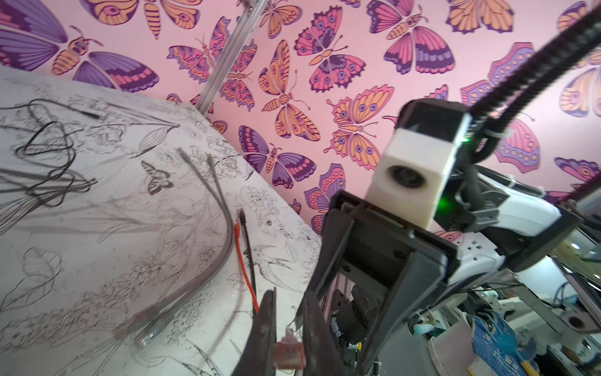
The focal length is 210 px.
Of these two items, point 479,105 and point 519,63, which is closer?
point 479,105

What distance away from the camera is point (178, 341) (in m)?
0.264

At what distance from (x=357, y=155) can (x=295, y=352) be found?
655mm

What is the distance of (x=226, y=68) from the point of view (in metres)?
0.777

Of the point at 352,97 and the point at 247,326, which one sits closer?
the point at 247,326

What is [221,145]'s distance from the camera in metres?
0.720

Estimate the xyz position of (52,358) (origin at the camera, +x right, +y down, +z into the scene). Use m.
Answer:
(-0.217, 0.151, 0.194)

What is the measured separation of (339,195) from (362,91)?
1.833ft

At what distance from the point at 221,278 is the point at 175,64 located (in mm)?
610

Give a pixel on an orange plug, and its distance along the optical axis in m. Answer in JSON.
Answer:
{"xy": [289, 353], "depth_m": 0.078}

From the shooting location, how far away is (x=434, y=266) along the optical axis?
0.457 ft

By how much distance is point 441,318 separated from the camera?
0.809 m

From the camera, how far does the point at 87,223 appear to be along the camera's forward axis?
0.291 m

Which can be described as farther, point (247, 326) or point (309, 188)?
point (309, 188)

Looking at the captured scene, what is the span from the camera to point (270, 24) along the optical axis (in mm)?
710

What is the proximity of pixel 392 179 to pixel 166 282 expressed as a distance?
0.326 m

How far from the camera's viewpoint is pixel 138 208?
1.166 feet

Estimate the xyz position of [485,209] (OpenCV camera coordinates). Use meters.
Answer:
(0.215, 0.026, 0.230)
